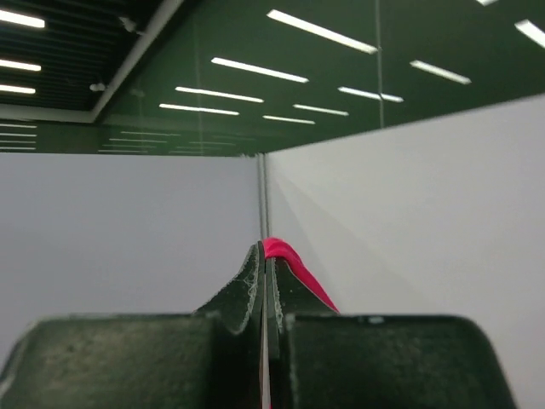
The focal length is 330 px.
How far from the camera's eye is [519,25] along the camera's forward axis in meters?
0.567

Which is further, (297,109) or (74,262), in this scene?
(297,109)

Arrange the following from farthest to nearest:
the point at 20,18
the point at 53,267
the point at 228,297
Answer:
the point at 20,18, the point at 53,267, the point at 228,297

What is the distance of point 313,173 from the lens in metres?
0.890

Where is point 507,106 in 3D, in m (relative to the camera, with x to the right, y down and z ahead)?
(0.362, -0.152, 0.504)

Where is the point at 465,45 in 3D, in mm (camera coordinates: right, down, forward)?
(376, -309, 637)

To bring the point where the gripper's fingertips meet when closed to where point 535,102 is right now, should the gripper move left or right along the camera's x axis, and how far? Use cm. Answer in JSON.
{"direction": "right", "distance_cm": 38.6}

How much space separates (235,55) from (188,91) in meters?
0.520

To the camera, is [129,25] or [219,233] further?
[129,25]

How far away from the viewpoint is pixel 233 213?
1.037 m

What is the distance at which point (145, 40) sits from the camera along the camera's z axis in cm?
223.6

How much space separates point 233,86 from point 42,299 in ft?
3.375

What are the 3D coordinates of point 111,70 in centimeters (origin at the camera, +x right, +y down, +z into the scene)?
(-132.5, -112.4, 274.8)

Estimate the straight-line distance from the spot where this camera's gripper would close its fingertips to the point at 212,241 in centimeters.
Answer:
87.5

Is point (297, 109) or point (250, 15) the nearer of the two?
point (297, 109)

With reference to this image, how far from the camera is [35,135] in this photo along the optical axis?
132.75 inches

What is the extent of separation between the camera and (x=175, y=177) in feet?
3.027

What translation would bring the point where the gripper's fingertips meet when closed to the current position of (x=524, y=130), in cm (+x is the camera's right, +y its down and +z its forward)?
(38.2, -13.2, 34.5)

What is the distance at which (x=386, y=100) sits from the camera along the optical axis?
807mm

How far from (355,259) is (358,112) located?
390mm

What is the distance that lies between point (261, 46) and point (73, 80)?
2.377 metres

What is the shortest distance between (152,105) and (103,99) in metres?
1.359

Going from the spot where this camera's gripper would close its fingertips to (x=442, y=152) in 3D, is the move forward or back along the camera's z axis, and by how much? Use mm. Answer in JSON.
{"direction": "forward", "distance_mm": 450}

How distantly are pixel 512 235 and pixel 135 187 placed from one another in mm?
816

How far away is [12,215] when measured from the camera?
712mm

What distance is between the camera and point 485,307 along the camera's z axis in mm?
575

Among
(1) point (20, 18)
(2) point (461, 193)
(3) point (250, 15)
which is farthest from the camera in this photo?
(1) point (20, 18)
